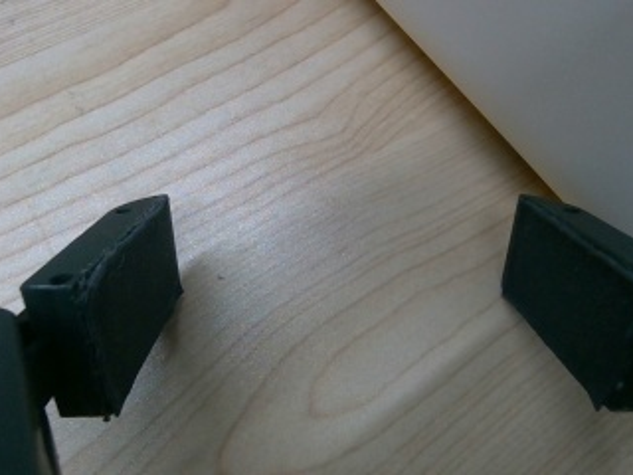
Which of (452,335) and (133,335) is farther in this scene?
(452,335)

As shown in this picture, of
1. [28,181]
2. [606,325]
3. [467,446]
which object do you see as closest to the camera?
[606,325]

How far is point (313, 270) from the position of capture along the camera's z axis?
0.104m

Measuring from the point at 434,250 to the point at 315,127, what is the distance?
1.86 inches

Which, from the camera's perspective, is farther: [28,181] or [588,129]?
[28,181]

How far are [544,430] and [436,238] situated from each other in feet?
0.157

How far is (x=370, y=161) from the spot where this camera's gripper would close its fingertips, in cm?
2.1

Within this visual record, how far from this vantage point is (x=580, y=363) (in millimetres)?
72

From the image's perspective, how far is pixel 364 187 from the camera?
0.373 feet

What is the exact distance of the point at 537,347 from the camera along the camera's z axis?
97 millimetres

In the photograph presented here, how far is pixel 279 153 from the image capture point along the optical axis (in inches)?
4.62

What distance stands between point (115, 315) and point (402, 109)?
0.094 metres

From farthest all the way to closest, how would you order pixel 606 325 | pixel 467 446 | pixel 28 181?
pixel 28 181 > pixel 467 446 > pixel 606 325

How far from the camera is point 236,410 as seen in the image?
0.298 ft

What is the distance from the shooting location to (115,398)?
0.066m

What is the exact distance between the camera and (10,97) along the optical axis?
0.404 feet

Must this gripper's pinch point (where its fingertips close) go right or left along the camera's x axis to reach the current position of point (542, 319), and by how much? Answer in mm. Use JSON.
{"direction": "right", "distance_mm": 37}

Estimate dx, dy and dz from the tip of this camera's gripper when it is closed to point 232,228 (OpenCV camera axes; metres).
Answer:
(-0.026, 0.002, 0.000)

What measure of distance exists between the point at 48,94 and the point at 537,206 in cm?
13.2

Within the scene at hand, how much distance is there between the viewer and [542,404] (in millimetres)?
92

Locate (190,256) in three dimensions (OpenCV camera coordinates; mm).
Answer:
(-31, 5, 105)

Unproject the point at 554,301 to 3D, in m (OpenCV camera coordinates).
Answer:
(0.042, 0.011, 0.076)

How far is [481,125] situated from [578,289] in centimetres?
6.6

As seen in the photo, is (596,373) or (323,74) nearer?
(596,373)

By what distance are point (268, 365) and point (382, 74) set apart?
0.296ft

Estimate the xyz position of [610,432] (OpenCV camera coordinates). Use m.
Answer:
(0.062, 0.041, 0.090)

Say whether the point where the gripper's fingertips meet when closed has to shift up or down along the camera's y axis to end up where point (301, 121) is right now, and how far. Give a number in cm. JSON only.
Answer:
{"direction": "up", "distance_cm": 2.8}
